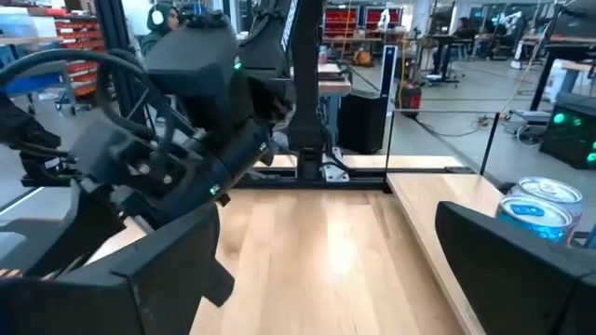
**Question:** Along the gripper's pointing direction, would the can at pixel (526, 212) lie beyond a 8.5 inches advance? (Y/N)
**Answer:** N

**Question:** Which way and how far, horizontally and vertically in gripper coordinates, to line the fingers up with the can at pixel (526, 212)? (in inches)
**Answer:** right by 7.6 inches, down by 3.0 inches

